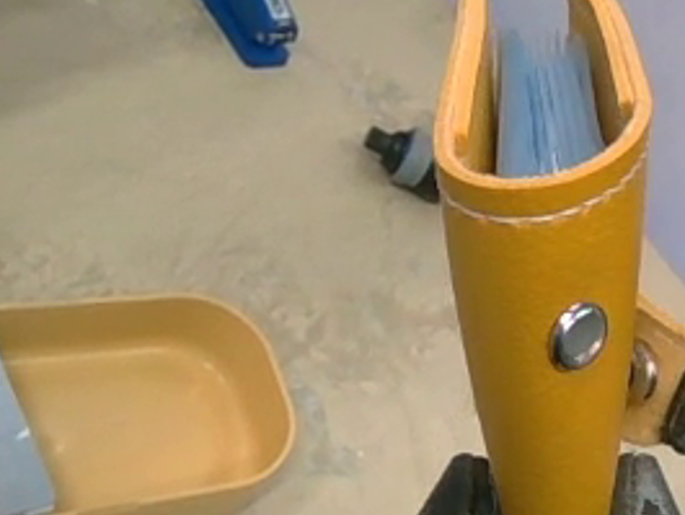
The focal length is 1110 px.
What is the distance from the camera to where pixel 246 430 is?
570mm

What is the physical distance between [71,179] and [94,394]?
0.13 meters

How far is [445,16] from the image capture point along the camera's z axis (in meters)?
0.87

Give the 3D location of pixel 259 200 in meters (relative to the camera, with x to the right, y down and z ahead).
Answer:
(-0.044, -0.033, 0.678)

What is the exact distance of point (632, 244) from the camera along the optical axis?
0.10m

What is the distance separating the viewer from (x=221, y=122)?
2.301ft

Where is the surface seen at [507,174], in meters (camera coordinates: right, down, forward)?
(0.015, -0.007, 0.099)

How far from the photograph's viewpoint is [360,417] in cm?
61.2

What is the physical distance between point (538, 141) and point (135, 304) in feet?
1.57

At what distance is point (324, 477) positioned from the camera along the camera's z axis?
1.911 ft

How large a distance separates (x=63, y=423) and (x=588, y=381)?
1.527ft

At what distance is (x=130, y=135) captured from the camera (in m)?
0.67

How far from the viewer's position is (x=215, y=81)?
72.1 centimetres

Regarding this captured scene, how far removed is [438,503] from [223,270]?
1.712 ft

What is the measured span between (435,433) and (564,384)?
1.751ft

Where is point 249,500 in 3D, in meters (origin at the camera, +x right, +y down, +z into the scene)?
(-0.041, 0.113, 0.541)

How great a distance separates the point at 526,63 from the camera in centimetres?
10.7

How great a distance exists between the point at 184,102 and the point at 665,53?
34.1 centimetres
